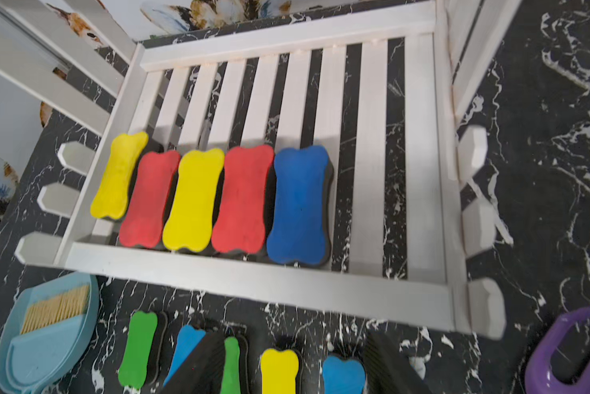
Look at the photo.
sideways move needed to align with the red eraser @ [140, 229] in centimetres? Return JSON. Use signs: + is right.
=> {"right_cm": -11.2}
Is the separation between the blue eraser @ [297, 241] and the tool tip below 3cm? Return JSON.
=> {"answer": false}
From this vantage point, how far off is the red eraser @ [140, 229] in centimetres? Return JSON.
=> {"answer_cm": 19.2}
